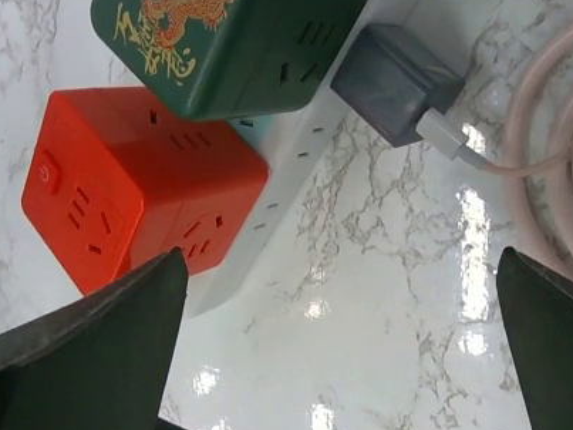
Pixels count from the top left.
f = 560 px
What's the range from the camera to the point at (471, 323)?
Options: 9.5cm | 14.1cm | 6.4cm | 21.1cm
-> 21.1cm
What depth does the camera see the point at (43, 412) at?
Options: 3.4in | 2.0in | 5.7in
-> 3.4in
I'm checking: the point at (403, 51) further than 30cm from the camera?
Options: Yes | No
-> No
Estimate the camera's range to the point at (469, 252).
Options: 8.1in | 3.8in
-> 8.1in
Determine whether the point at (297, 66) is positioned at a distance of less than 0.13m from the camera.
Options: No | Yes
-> No
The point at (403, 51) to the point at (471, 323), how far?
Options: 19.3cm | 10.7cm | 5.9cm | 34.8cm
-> 10.7cm
